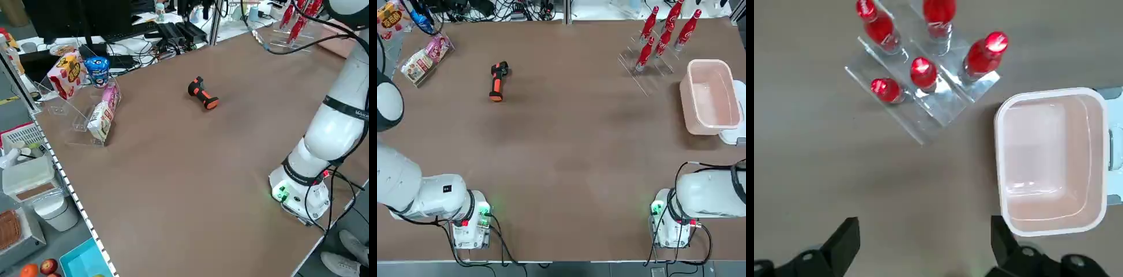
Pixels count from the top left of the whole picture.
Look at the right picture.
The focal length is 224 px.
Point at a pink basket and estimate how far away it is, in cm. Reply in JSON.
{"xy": [1050, 165], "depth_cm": 63.6}
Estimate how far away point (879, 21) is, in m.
0.362
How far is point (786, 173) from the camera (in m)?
0.650
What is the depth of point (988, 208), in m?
0.661
